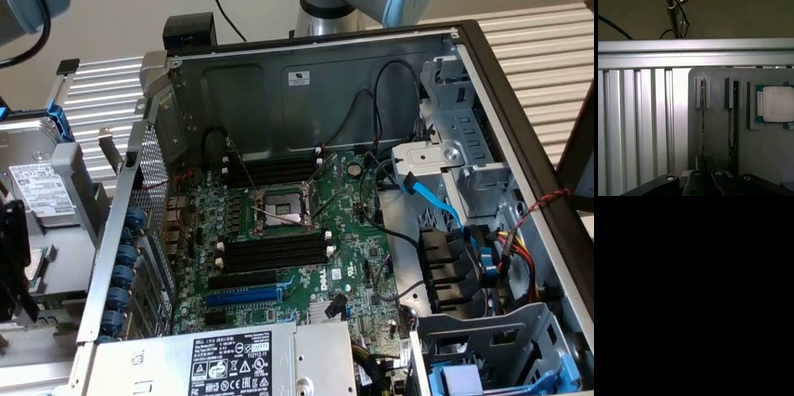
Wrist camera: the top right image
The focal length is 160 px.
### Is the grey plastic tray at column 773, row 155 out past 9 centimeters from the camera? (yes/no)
Yes.

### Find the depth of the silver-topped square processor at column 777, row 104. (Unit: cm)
19.1 centimeters.

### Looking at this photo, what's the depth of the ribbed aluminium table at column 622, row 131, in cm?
20.3 centimeters.

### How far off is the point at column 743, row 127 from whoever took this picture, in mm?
201 millimeters.

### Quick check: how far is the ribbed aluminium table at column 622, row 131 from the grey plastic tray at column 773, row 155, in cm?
19.5 centimeters.

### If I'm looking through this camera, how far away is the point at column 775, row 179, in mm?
202 millimeters.

